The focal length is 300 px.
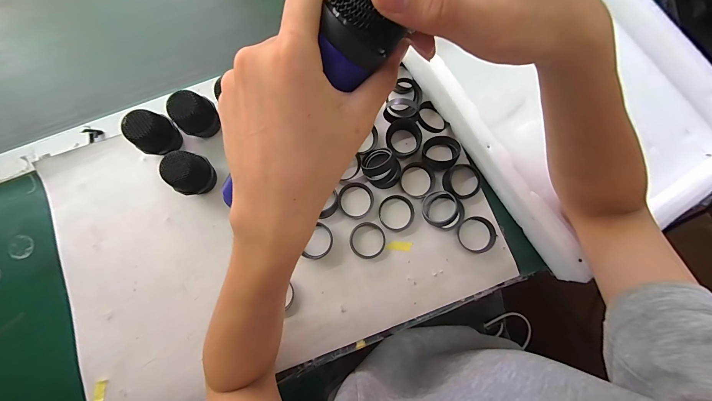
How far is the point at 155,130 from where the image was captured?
0.33m

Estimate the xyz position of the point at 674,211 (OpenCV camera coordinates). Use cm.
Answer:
(35.5, 1.3, 33.4)

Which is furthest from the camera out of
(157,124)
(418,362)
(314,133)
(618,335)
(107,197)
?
(418,362)

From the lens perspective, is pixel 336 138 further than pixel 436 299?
No

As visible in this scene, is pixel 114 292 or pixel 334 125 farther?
pixel 114 292

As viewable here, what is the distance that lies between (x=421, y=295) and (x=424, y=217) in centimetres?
9.4

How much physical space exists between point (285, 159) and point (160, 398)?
14.50 inches

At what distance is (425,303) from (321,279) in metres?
0.13

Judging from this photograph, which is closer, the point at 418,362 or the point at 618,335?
the point at 618,335

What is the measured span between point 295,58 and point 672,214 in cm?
43.6

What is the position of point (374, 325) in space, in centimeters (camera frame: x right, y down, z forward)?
(2.2, 14.8, 35.5)

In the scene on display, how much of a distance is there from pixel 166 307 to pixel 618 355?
1.504 ft

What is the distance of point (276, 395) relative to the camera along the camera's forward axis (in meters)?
0.28

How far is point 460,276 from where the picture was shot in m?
0.36

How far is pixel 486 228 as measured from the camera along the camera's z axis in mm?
370

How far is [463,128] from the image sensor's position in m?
0.35

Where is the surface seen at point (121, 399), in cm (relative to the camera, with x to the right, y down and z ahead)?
(-26.5, 22.5, 33.9)

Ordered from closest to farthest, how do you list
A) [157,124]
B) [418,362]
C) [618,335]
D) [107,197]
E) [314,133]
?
1. [314,133]
2. [618,335]
3. [157,124]
4. [107,197]
5. [418,362]

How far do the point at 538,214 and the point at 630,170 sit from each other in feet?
0.29

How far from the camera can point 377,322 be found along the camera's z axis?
0.35 metres

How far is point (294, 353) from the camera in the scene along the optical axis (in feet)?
1.14

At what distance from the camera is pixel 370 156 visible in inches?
14.73

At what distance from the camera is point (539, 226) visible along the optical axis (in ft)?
1.10
